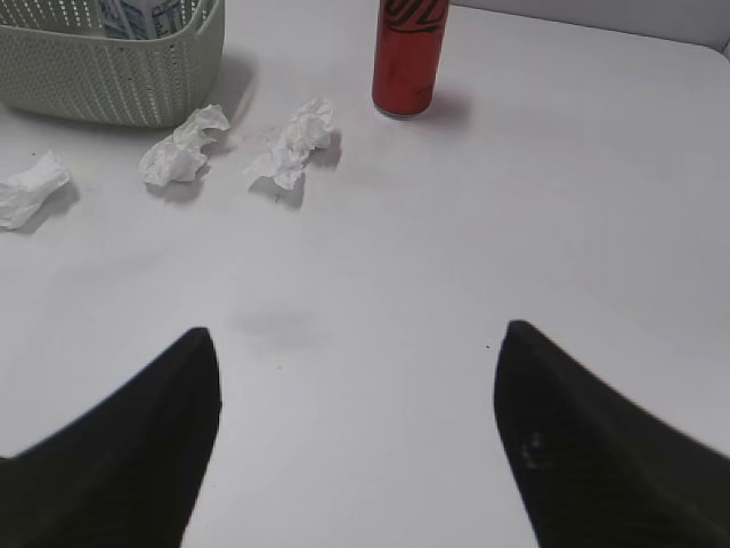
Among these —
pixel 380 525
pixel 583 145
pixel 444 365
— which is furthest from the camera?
pixel 583 145

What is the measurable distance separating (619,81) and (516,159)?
0.524 feet

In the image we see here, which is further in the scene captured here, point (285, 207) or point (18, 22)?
point (18, 22)

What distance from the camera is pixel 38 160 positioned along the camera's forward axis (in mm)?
437

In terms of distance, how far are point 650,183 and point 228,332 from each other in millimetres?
346

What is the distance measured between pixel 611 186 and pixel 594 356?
159 millimetres

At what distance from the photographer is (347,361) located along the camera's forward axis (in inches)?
13.53

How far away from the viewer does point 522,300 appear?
0.377 metres

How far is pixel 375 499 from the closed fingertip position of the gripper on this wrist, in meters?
0.203

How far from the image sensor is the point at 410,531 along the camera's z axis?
0.287 meters

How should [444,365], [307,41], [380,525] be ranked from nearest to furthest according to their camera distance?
[380,525] → [444,365] → [307,41]

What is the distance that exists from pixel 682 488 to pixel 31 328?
0.373 meters

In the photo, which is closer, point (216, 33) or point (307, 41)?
point (216, 33)

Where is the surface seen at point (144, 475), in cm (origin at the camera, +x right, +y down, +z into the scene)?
(-3.2, 3.2, 8.2)

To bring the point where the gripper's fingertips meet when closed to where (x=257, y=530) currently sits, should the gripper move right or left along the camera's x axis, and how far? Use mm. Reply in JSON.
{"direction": "left", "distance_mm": 54}

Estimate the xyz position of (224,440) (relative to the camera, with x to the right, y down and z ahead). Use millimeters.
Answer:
(-79, 103, 311)

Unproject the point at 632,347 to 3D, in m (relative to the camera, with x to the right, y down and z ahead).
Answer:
(0.169, 0.060, 0.359)

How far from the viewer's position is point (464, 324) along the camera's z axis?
363 millimetres

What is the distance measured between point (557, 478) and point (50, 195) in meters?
0.423

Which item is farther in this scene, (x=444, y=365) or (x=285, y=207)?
(x=285, y=207)

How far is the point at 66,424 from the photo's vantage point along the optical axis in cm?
31.1

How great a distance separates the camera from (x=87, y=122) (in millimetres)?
467

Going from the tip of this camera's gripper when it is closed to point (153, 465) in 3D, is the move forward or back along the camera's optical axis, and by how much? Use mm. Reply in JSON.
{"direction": "back", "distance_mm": 36}

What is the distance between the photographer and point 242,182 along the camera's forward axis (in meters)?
0.431

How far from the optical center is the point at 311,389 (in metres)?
0.332

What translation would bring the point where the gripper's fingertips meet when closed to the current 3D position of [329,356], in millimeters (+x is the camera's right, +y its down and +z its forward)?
(-23, 38, 224)

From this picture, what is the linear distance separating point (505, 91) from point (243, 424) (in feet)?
1.218
